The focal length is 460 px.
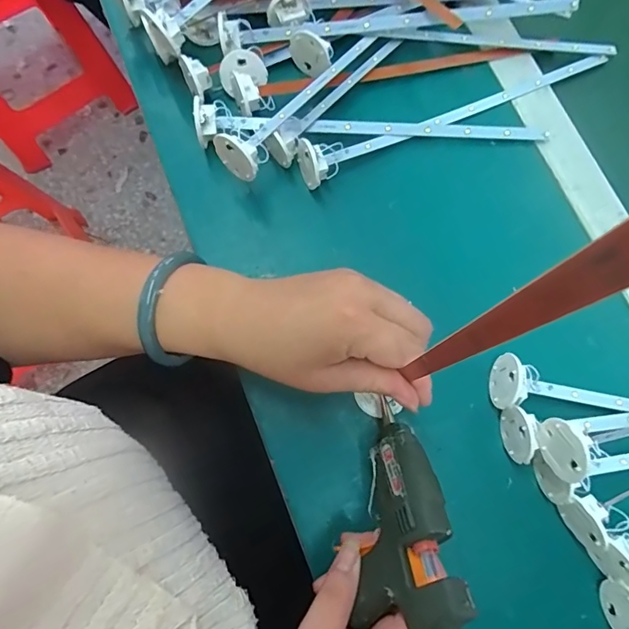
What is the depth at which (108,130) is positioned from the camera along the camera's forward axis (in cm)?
120.8

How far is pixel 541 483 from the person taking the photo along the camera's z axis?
1.048 ft

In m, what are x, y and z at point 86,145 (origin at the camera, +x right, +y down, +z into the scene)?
(-0.596, -0.443, 1.198)

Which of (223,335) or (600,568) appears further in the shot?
(600,568)

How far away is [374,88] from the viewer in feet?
1.301

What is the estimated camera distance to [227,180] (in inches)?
15.31

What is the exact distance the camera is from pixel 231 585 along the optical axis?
253 mm

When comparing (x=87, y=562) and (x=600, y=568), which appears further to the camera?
(x=600, y=568)

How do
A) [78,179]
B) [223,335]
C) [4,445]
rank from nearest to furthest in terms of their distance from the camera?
[4,445]
[223,335]
[78,179]

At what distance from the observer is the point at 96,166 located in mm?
1180

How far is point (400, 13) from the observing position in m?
0.389

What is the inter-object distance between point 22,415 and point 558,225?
38.6cm

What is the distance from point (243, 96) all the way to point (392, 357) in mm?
254

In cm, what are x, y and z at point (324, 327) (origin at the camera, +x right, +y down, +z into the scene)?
(0.5, 0.7, 23.4)

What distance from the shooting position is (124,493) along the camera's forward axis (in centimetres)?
21.6

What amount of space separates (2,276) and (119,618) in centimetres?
20.4

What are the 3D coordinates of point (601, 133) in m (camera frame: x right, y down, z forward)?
(0.246, -0.154, 0.392)

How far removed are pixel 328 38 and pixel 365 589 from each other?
0.414m

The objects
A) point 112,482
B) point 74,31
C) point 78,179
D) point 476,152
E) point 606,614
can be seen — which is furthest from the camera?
point 78,179

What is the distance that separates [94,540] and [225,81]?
1.149 ft

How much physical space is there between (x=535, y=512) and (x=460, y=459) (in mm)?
60

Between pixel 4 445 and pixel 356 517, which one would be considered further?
pixel 356 517

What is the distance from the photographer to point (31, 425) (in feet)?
0.666
